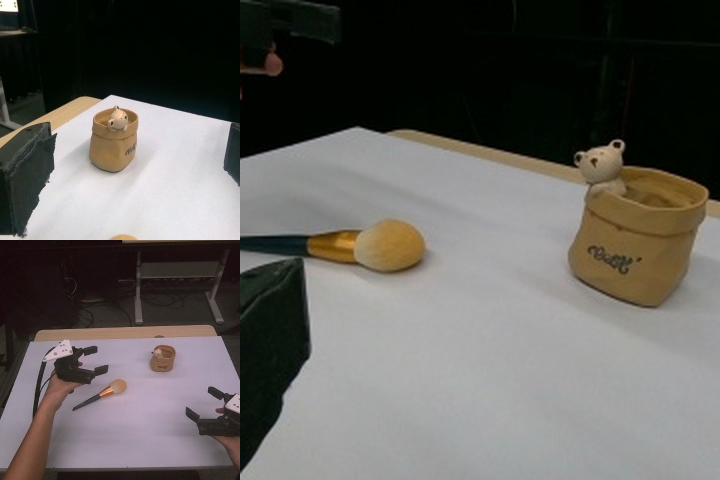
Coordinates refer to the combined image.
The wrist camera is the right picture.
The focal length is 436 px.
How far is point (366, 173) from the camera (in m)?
0.540
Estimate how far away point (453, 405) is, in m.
0.232
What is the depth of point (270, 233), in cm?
40.9
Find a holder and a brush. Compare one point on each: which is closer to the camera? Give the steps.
Holder: at (637, 237), depth ~ 27.9 cm
Brush: at (334, 245), depth ~ 35.1 cm
Comparison: 27.9 < 35.1
Closer to the camera: holder
